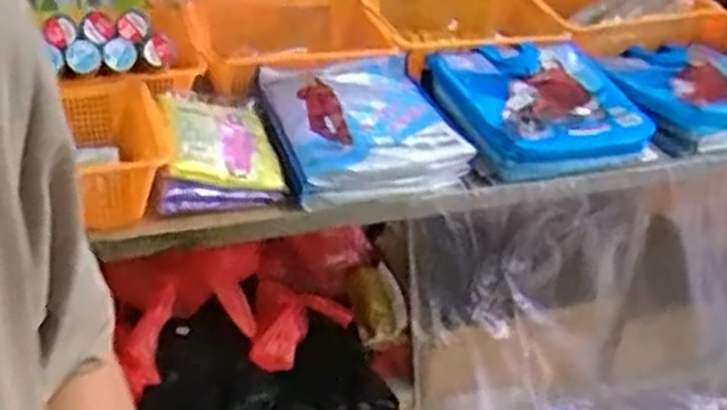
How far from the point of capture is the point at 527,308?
5.320ft

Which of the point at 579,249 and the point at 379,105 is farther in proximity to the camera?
the point at 579,249

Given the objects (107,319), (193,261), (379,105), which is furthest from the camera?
(193,261)

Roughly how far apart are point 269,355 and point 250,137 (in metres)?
0.52

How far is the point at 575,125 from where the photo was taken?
1504 millimetres

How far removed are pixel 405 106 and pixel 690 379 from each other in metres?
0.96

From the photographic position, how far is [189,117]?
4.583ft

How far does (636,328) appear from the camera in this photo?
176.7 cm

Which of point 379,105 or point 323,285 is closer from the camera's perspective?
point 379,105

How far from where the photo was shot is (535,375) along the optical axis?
1599mm

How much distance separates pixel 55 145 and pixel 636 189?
1311 millimetres

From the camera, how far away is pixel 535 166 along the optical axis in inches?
56.96

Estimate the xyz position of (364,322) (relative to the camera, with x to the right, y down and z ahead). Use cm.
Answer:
(0.2, 24.6, 178.4)

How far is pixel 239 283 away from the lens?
173.1 centimetres

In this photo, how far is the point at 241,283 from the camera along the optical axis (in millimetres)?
1738

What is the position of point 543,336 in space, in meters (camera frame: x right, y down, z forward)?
(0.350, 0.256, 1.672)

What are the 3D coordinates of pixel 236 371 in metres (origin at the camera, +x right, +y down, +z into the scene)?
(-0.250, 0.326, 1.671)

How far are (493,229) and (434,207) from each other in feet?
0.54

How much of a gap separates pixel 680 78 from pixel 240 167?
0.98m

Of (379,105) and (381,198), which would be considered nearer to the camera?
(381,198)

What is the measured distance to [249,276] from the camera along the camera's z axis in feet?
5.80

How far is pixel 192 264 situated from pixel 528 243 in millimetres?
649

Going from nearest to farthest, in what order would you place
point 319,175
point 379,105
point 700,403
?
point 319,175
point 379,105
point 700,403
